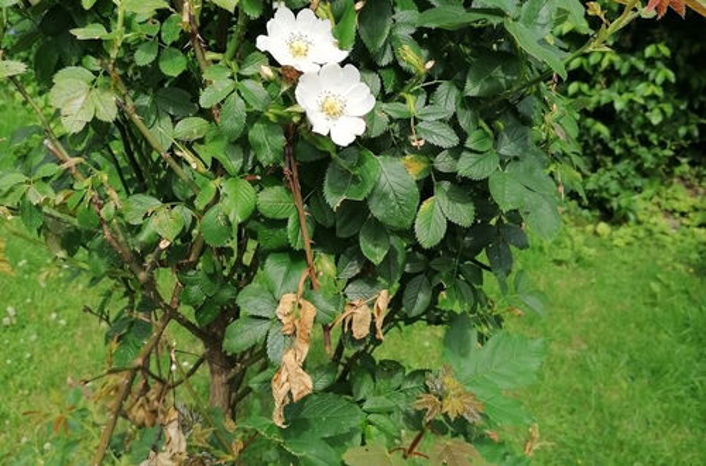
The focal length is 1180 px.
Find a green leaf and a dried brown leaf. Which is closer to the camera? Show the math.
Green leaf: pixel (492, 357), depth: about 98.9 cm
Dried brown leaf: pixel (288, 384), depth: about 89.5 cm
Compare the depths: 89.5 < 98.9
Closer: dried brown leaf
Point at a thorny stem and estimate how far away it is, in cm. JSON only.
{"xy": [301, 213], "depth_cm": 90.8}
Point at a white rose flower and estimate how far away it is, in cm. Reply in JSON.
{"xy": [301, 40], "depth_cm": 84.3}
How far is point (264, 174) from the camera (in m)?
0.934
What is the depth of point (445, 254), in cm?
101.6
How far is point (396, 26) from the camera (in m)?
0.883
